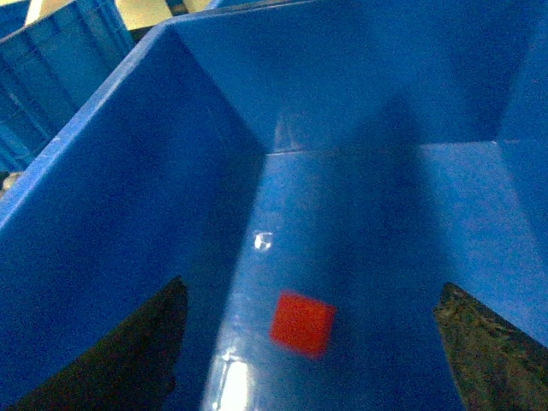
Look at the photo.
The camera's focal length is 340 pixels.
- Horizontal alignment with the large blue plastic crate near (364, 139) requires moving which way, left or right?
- Right.
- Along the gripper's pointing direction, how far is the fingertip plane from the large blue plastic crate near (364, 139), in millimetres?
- 317 millimetres.
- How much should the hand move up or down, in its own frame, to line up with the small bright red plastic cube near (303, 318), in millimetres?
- Down 130 millimetres.
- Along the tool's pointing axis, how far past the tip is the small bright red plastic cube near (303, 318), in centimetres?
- 10.8 centimetres.
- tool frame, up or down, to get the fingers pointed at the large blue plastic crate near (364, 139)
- Down.
